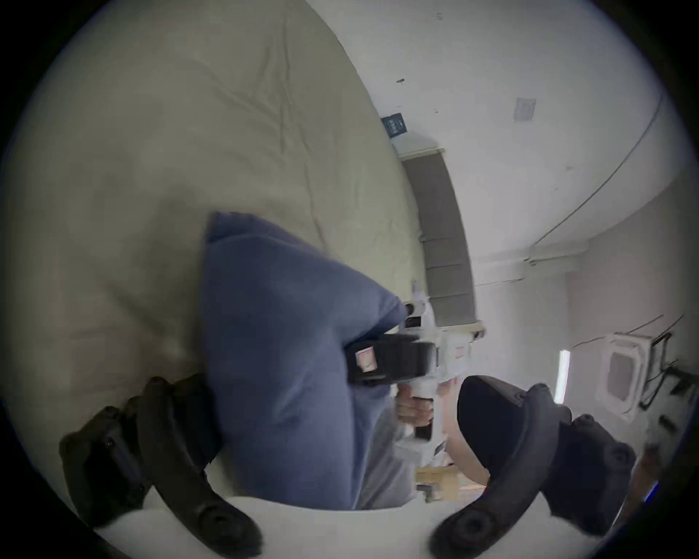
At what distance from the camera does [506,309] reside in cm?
432.7

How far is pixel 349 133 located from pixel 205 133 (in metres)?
0.289

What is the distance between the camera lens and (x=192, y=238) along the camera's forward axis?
7.4 centimetres

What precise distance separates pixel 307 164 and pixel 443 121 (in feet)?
4.349

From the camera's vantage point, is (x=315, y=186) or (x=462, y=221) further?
(x=462, y=221)

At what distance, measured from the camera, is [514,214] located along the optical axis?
2132 millimetres

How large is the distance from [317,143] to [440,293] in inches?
40.55

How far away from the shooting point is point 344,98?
308 millimetres

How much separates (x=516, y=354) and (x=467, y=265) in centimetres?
510.4

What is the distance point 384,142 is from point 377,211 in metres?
0.516

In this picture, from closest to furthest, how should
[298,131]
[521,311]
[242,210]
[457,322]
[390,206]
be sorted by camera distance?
[242,210] < [298,131] < [390,206] < [457,322] < [521,311]

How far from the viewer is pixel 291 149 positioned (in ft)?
0.478

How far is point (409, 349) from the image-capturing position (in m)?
0.172

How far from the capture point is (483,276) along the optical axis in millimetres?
4663

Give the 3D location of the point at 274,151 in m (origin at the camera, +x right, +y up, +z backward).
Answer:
(-0.056, 0.095, -0.128)

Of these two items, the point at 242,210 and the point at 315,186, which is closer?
the point at 242,210

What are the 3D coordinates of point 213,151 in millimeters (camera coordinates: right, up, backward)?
(-73, 69, -81)

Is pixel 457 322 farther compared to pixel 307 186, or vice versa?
pixel 457 322

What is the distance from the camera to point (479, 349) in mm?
4342

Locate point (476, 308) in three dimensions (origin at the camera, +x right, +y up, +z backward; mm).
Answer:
(685, -155, -988)

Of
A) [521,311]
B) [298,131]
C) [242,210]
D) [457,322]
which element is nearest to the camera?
[242,210]

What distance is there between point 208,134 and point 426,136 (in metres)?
1.466

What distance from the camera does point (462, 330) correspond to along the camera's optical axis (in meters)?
0.991
